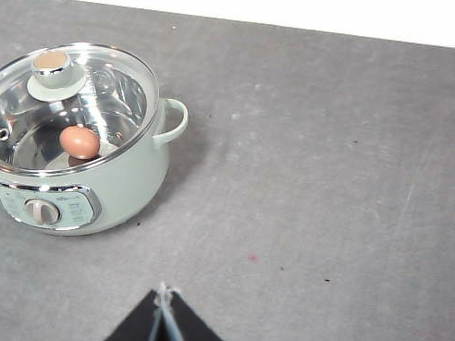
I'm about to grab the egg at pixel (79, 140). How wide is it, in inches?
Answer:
2 in
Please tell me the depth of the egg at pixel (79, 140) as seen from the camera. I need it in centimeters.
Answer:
52 cm
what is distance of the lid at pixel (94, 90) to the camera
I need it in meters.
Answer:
0.56 m
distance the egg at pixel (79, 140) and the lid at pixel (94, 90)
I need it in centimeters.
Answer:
9 cm
